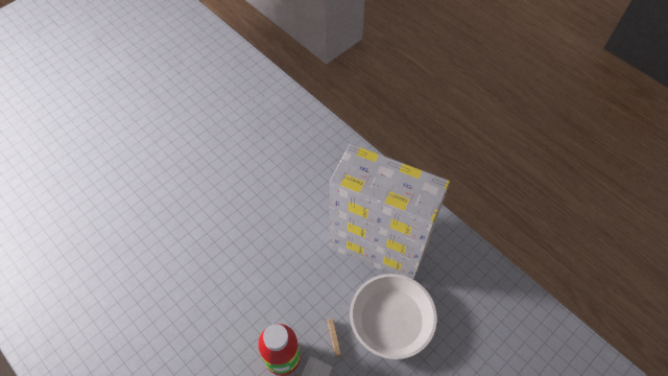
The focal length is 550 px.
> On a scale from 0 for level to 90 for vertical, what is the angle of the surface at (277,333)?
0 degrees
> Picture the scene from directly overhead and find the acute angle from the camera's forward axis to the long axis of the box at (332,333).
13 degrees
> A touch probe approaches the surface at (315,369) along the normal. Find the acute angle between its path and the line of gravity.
0 degrees
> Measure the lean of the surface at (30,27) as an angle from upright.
90 degrees
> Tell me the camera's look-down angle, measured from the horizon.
60 degrees
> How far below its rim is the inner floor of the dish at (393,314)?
20 millimetres
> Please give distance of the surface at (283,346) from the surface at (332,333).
115 millimetres
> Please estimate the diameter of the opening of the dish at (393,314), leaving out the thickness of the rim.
114 millimetres
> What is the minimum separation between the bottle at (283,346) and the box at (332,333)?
47 millimetres
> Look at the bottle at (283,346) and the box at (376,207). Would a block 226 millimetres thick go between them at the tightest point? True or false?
false
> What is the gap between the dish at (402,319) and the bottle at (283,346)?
78 millimetres
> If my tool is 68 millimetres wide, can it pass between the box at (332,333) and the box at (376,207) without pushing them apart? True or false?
true
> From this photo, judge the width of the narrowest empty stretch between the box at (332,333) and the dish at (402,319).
26 millimetres
